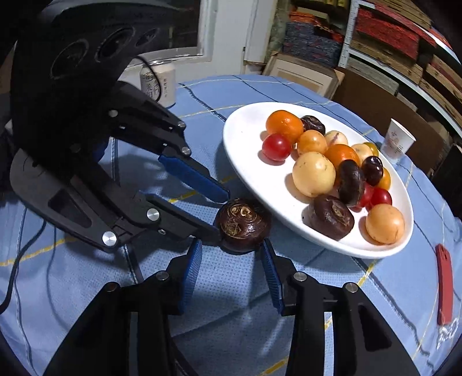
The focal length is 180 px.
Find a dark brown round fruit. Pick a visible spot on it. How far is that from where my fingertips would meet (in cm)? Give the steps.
Where the fingertips would meet: at (233, 246), depth ≈ 12.9 cm
Dark brown round fruit: at (242, 221), depth ≈ 12.0 cm
Forward = object depth - fingertip depth = 12.0 - 12.9 = -0.9 cm
Right of the fingertips ≈ 0.6 cm
Down from the fingertips ≈ -2.0 cm
Straight-line distance = √(forward² + right² + down²) = √((-0.9)² + 0.6² + (-2.0)²) = 2.3 cm
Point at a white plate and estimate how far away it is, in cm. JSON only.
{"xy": [268, 179], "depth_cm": 17.0}
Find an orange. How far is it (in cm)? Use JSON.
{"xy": [281, 122], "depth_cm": 18.6}
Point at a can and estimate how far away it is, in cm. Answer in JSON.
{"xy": [164, 69], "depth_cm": 22.1}
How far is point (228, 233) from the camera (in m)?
0.118
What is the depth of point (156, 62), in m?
0.223
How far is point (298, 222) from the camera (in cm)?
10.5
